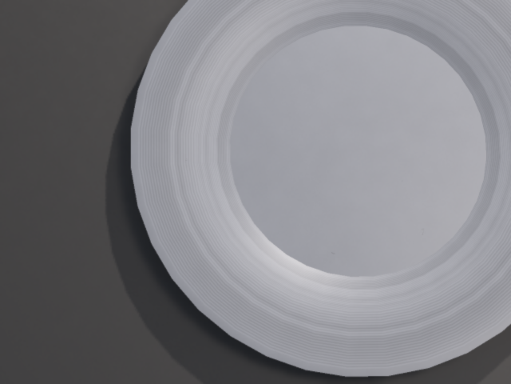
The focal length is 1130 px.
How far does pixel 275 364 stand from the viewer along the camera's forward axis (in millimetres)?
482

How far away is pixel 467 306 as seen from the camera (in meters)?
0.474

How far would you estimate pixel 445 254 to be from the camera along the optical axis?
0.485 meters

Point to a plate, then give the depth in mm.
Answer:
[334, 175], 492 mm

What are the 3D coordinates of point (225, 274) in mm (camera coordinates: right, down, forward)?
(-13, 35, 477)

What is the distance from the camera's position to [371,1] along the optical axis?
0.501 metres

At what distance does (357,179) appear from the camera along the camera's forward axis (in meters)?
0.492

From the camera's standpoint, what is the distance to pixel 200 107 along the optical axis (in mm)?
492

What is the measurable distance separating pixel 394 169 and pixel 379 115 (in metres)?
0.025

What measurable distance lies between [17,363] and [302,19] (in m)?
0.194

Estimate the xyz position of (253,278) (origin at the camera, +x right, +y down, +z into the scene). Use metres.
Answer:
(-0.001, 0.036, 0.478)

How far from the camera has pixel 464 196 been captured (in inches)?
19.30

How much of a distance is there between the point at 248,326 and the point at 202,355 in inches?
1.05

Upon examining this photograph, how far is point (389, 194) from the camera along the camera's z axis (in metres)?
0.491
